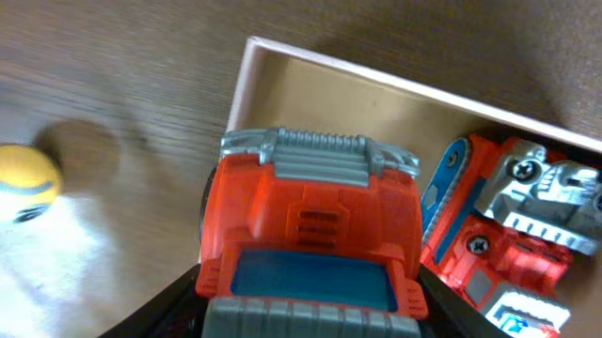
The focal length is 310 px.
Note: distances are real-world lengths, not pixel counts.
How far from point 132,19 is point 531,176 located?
0.825 ft

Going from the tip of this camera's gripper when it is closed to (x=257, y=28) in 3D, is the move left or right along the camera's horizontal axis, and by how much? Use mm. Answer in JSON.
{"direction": "left", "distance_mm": 26}

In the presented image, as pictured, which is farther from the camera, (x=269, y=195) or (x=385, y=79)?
(x=385, y=79)

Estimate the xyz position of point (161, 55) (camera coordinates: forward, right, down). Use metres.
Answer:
(0.206, -0.093, -0.076)

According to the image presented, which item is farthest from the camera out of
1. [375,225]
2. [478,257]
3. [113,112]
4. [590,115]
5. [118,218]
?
[118,218]

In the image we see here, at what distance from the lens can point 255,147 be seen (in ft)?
0.284

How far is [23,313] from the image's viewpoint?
0.295m

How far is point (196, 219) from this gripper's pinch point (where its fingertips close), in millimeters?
167

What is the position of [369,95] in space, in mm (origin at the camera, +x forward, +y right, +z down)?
(197, 46, -47)

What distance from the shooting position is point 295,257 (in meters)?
0.074

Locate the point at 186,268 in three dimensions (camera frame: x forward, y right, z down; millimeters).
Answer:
(256, -94, 85)

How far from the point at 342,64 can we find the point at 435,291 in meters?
0.155

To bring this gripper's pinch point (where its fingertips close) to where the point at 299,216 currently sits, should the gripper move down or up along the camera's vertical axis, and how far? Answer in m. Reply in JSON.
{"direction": "up", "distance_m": 0.023}

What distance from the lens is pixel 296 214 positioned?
76 mm

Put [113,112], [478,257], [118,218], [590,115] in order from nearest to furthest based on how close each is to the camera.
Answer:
[478,257]
[590,115]
[113,112]
[118,218]

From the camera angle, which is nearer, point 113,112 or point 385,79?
point 385,79

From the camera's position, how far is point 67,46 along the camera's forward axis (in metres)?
0.212

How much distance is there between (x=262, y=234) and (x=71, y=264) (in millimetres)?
283

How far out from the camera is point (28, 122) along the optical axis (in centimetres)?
23.3

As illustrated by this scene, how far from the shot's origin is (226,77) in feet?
0.672

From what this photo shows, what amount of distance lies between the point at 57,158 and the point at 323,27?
0.226 metres

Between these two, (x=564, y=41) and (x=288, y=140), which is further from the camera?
(x=564, y=41)

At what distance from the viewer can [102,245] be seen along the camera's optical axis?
0.851 feet

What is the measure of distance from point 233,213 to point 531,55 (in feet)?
0.661

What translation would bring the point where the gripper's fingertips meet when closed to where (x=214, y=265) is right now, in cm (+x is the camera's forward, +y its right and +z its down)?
(-1.9, -2.1, -1.1)

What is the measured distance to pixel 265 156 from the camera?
8.2 centimetres

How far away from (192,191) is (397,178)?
187 millimetres
